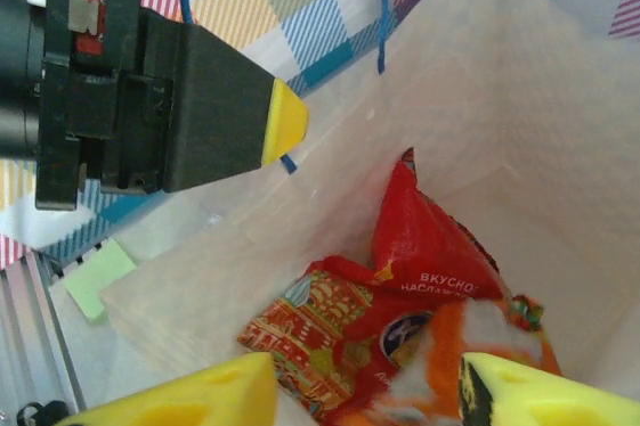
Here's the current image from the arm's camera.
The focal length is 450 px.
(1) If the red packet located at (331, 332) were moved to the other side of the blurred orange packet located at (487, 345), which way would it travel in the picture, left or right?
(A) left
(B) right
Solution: B
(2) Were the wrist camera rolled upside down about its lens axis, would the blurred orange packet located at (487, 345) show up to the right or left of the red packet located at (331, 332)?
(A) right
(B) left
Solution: B
